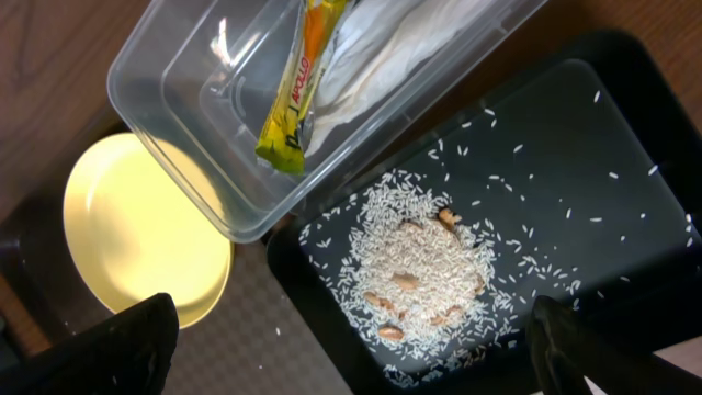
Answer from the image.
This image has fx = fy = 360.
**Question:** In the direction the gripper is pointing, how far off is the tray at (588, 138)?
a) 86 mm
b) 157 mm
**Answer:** b) 157 mm

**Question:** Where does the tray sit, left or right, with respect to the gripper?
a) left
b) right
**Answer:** b) right

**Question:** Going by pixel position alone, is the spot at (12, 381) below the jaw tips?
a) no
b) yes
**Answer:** b) yes

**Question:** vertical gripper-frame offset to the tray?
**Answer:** Up: 9 mm.

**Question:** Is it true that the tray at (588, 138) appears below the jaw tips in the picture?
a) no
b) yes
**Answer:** a) no

